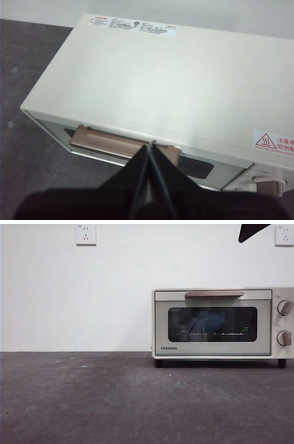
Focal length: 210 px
Is the robot's tool lined up with the beige handle @ (106,144), allowing 3 centimeters of error?
Options: No | Yes
No
Give the depth of the beige handle @ (106,144) relative to the camera.
Options: 51.1 centimeters | 12.0 centimeters | 24.8 centimeters
24.8 centimeters
